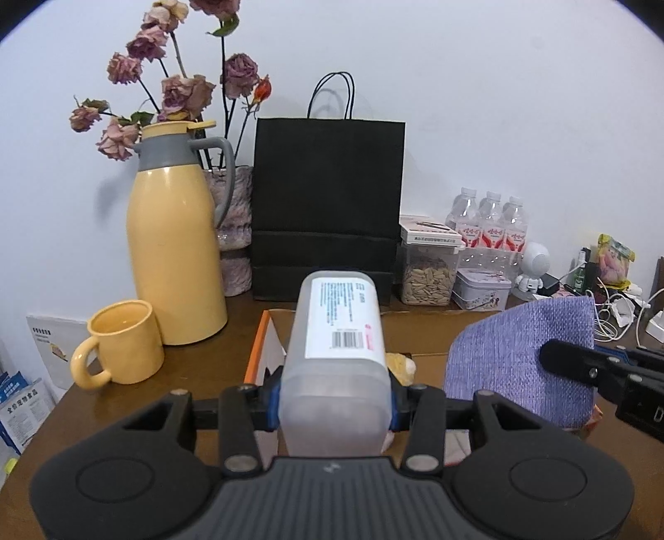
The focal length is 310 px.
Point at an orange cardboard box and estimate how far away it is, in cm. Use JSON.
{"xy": [257, 353], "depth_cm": 28.7}
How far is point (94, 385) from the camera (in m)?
0.280
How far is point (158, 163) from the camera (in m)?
0.326
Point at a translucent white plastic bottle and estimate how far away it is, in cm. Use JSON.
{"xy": [337, 332], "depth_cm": 11.9}
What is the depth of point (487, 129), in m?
0.528
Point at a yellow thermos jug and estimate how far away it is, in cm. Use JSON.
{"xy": [174, 253], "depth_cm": 36.1}
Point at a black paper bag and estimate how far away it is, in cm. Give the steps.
Location: (327, 207)
Opposite edges: (251, 207), (398, 214)
Apparent span = √((398 - 251)² + (214 - 207)²) = 147 px
Actual span ≈ 25.0 cm
Depth = focal length · actual span / apparent span = 310 · 25.0 / 147 = 52.7 cm
